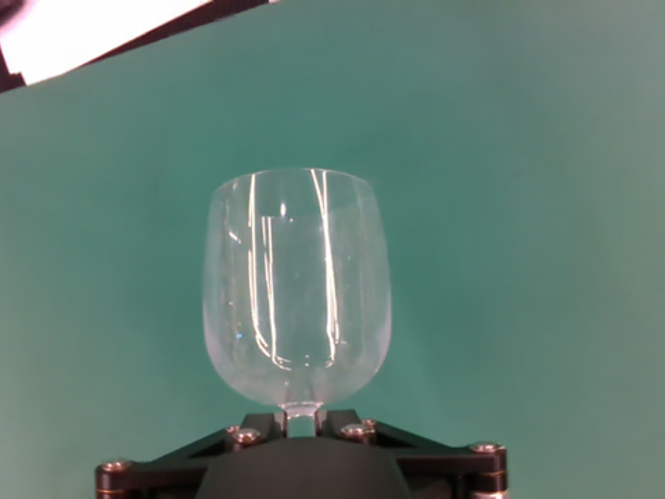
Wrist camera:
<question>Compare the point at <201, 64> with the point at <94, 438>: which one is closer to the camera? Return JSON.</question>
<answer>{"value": "point at <94, 438>"}</answer>
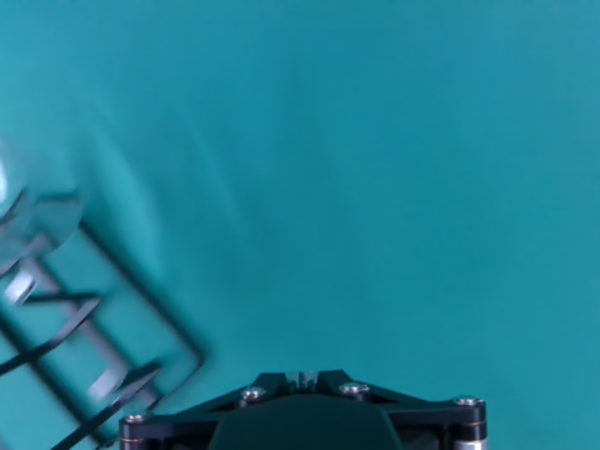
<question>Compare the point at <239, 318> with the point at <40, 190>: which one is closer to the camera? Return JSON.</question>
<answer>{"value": "point at <40, 190>"}</answer>
